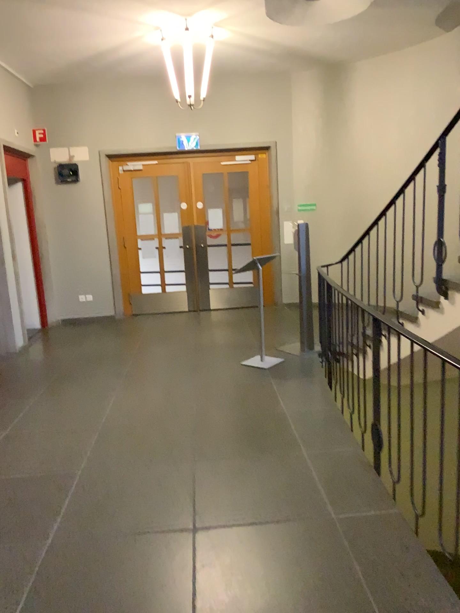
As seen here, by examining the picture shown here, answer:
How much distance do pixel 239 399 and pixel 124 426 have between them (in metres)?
0.95

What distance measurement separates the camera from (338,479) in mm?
2838

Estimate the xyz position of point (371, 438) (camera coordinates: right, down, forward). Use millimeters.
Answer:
(832, 810, 2975)

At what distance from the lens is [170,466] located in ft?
10.1

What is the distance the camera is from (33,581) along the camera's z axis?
215 centimetres

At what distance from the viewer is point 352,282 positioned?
15.8 feet

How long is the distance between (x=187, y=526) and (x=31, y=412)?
2139 mm

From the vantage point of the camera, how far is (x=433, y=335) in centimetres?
353

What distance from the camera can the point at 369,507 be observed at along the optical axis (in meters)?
2.55

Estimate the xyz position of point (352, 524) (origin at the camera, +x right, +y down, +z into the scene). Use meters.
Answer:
(0.59, 1.07, 2.42)

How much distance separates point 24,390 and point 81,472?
1.80 meters

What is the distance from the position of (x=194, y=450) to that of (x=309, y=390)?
136 centimetres

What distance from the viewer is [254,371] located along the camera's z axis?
4.84 m

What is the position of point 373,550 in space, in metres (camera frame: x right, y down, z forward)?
(0.63, 1.10, 2.23)

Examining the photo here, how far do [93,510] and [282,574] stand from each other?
1.09 metres

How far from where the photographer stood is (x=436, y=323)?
3.58 m

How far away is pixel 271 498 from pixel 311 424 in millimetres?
979

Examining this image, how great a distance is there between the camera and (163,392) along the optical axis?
14.3 ft
